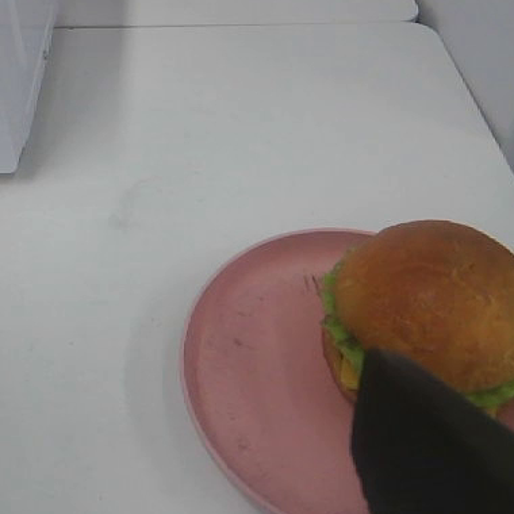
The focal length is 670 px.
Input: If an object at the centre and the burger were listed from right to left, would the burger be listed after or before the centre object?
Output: Before.
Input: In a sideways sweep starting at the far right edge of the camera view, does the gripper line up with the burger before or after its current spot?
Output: Before.
